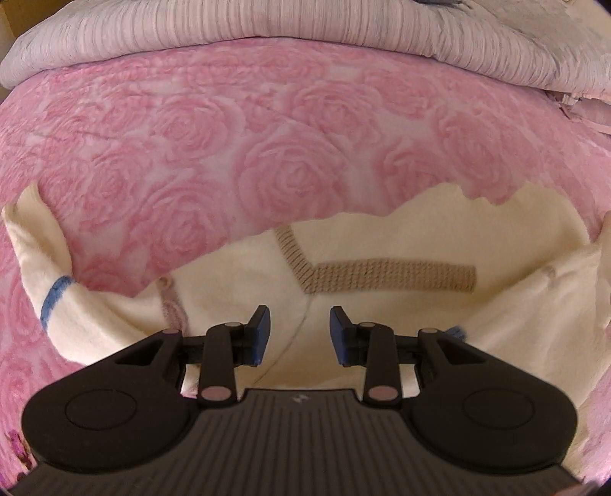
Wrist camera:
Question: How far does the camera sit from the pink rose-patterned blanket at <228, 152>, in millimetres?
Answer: 259

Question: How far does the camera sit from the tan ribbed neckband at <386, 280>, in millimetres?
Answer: 179

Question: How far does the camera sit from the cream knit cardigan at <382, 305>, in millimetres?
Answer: 178

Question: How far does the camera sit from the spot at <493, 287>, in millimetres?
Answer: 180

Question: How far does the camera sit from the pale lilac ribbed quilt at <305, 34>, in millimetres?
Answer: 367

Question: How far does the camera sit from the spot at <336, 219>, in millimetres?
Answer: 227

